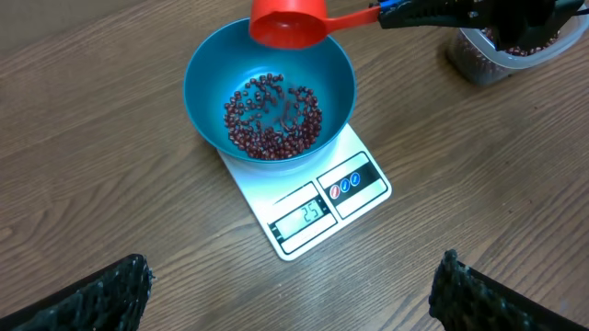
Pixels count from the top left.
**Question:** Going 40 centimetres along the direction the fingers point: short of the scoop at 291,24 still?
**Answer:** no

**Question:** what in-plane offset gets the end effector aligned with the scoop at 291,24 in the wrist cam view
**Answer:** left 0.3 centimetres; up 6.9 centimetres

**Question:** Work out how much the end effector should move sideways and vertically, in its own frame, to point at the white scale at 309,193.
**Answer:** right 1.6 centimetres; down 10.4 centimetres

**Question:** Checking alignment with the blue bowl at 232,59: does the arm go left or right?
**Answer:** left

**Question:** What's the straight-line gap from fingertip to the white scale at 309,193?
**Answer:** roughly 24.3 centimetres

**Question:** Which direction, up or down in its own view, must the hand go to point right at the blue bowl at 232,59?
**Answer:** up

